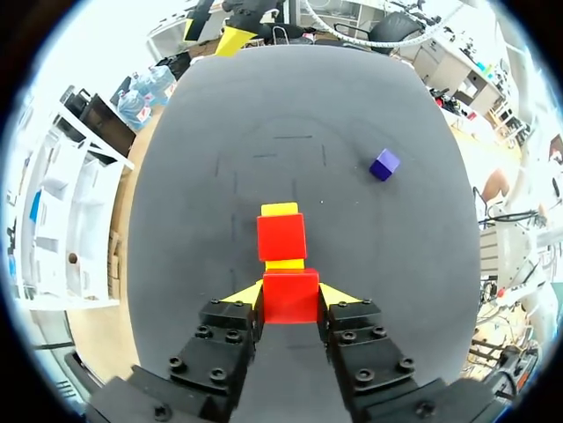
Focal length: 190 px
Between the seated red cube near (281,237) and pixel (430,165), the nearer to the camera turns out to be the seated red cube near (281,237).
The distance between the lens and pixel (252,278) is 0.223m.
In camera coordinates, pixel (349,221) has a depth of 0.238m.
The z-distance from the camera to pixel (384,233) is 0.233m.
By my estimate, pixel (303,366) is 0.191m from the camera.
Along the camera's viewing axis, pixel (356,205) is 0.243m out.
